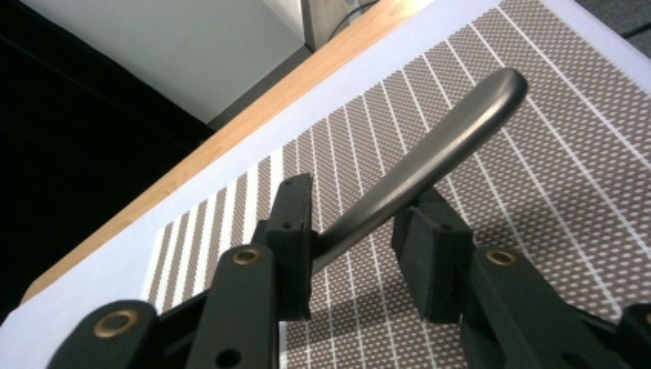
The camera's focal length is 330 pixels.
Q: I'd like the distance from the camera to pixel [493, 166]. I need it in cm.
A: Somewhere near 12.1 centimetres.
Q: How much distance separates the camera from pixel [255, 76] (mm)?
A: 1743 millimetres, roughly.
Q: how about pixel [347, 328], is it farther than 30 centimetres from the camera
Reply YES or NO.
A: NO
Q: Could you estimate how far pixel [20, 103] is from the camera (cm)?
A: That's 114.9 centimetres.
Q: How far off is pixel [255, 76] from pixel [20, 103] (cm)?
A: My estimate is 95.6 centimetres.
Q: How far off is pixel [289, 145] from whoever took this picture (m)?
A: It's 0.212 metres away.
